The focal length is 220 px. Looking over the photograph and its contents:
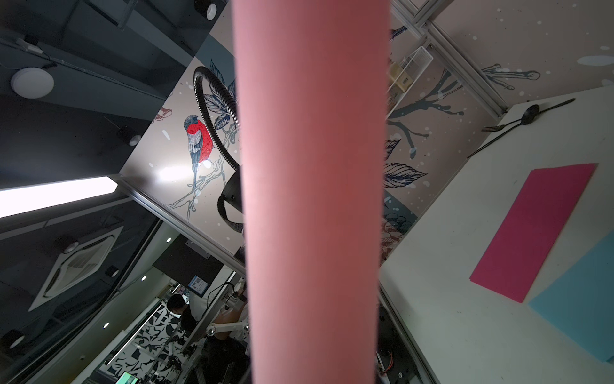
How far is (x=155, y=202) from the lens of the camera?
80.3cm

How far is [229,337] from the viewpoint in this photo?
0.08 metres

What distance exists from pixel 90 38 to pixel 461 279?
11.830ft

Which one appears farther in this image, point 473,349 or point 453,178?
point 453,178

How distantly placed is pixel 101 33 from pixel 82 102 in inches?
31.88

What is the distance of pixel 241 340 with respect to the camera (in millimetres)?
1503

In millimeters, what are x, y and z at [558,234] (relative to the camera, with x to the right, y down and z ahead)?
(468, 79, 403)

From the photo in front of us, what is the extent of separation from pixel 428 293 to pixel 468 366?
0.17 meters

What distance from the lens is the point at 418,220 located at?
2.811ft

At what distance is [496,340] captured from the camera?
0.39 m

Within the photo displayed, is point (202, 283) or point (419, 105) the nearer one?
point (419, 105)

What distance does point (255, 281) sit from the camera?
0.08 metres

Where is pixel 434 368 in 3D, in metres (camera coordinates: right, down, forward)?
(0.260, 0.344, 0.443)

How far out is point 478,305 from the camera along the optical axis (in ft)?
1.46

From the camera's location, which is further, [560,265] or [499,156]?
[499,156]

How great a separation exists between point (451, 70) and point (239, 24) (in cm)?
93.8

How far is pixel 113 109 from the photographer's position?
8.041 ft
